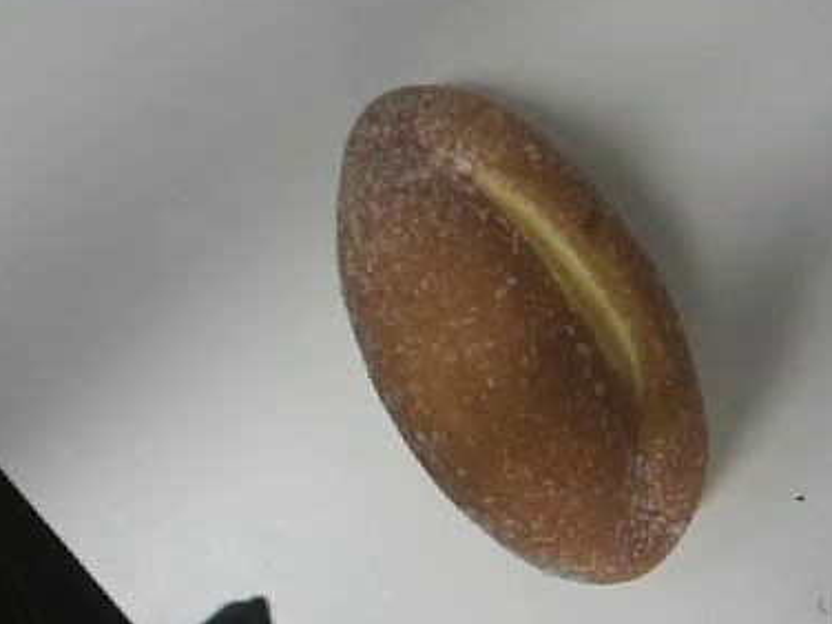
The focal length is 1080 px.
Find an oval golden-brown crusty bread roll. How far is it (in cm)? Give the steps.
Position in the image: (512, 317)
Opposite edges: (361, 119), (669, 547)
Span in pixels = √((669 - 361)² + (547 - 119)²) = 527 px
True span ≈ 11.1 cm
Distance from the camera = focal length × true span / span in pixels = 1080 × 11.1 / 527 = 22.7 cm
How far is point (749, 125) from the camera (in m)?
0.264
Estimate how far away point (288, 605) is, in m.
0.282
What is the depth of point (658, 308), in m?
0.220
